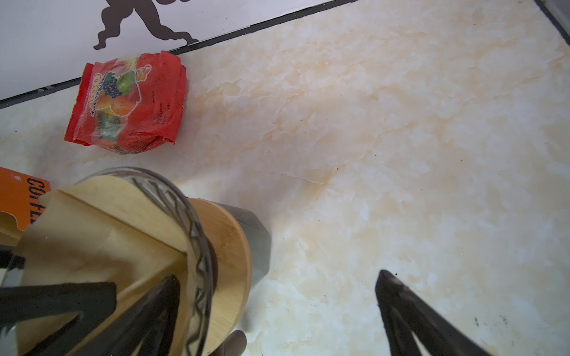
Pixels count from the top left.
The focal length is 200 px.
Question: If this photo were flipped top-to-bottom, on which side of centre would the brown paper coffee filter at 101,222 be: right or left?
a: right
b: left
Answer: b: left

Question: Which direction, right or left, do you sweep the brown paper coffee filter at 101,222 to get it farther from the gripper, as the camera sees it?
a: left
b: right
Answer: a: left

